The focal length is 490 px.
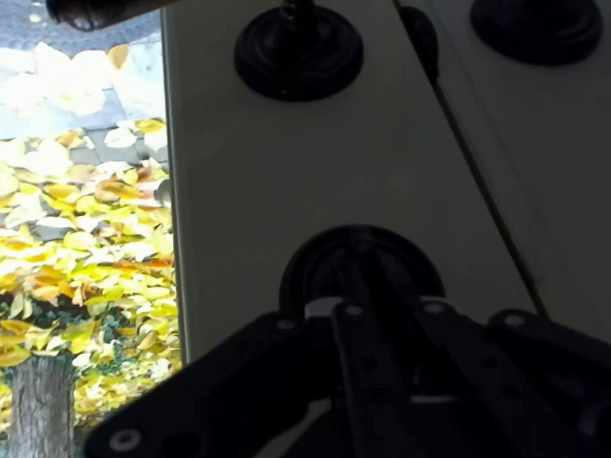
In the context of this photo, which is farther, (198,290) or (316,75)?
(316,75)

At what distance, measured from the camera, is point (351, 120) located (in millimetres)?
250

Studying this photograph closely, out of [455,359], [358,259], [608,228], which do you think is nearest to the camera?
[455,359]

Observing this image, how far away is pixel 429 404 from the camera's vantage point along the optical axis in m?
0.10

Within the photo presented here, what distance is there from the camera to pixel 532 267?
0.682ft

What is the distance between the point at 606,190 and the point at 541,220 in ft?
0.12

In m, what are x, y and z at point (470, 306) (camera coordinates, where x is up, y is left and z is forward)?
(-0.031, -0.066, 0.197)

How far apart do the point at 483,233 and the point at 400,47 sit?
124mm

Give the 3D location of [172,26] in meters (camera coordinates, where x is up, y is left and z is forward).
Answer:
(0.124, 0.081, 0.293)

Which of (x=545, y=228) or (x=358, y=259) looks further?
(x=545, y=228)

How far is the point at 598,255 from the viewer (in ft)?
0.69

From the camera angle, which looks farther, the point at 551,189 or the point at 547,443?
the point at 551,189

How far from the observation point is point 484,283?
20.3 centimetres

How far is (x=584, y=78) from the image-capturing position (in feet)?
0.86

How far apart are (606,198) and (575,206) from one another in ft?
0.05

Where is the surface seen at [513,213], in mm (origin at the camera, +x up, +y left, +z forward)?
(7, -92, 221)

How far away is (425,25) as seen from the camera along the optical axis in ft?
0.92

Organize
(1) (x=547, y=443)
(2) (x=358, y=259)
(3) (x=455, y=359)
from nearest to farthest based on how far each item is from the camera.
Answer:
1. (1) (x=547, y=443)
2. (3) (x=455, y=359)
3. (2) (x=358, y=259)

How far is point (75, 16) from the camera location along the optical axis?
0.20 metres

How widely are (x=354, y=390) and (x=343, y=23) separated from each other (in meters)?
0.23

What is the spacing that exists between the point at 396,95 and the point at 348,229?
0.312 feet

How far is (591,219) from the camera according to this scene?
0.22 m
